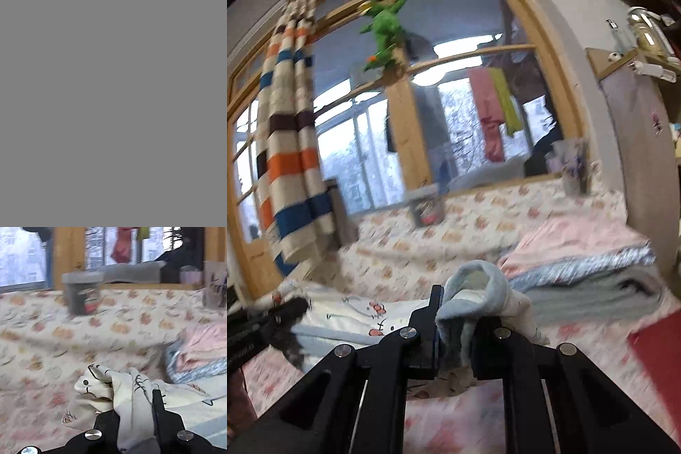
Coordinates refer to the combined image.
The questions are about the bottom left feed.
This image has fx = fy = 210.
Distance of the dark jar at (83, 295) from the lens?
That's 49 cm.
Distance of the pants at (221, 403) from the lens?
That's 12 cm.
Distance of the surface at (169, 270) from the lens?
That's 83 cm.
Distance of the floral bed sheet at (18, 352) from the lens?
That's 45 cm.
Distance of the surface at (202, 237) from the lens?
That's 71 cm.
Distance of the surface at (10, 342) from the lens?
That's 44 cm.
